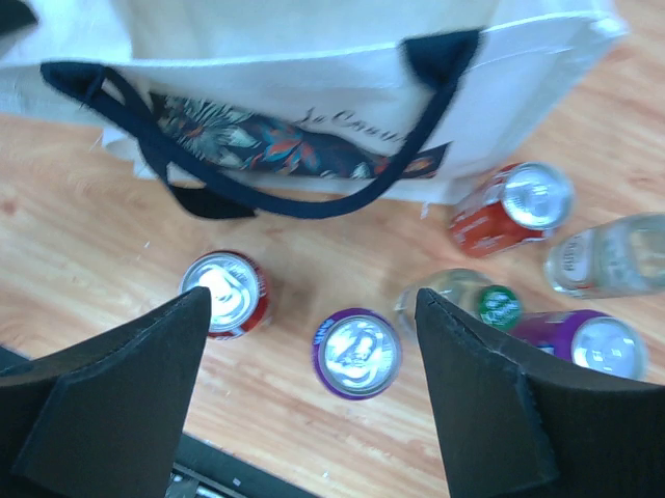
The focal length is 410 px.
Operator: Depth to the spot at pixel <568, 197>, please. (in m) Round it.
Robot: about 0.31 m
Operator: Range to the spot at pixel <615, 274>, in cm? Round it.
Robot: about 31 cm
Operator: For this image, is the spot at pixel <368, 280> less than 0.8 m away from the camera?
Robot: yes
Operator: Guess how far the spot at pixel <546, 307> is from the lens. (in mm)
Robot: about 405 mm
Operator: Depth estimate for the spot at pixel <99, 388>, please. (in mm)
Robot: about 78 mm
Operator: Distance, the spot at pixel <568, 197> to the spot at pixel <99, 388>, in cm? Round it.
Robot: about 33 cm
